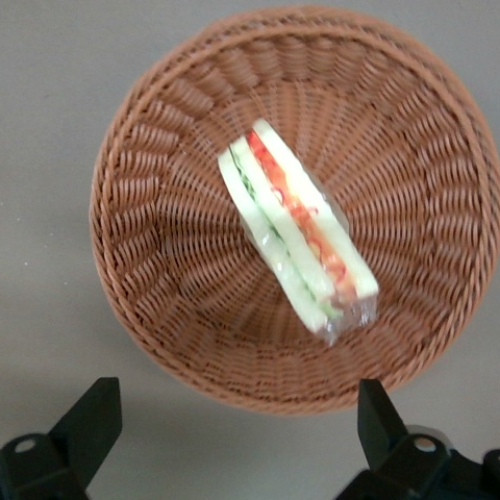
Operator: Does the basket @ (177, 345) stretch wider than 400 millimeters?
Robot: nope
Operator: Can you tell how far the sandwich @ (296, 245) is from the camera?
Robot: 234 millimeters
